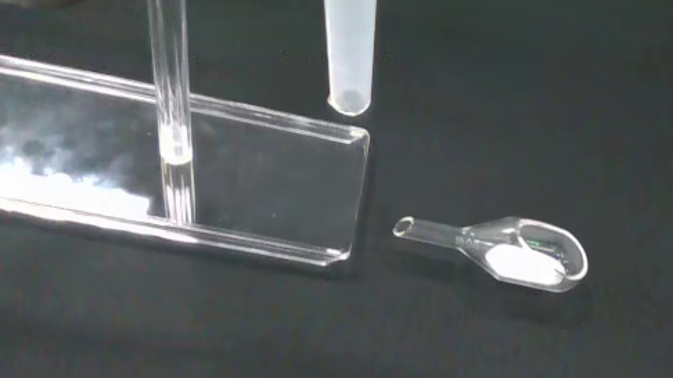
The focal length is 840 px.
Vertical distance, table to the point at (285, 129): 0 millimetres
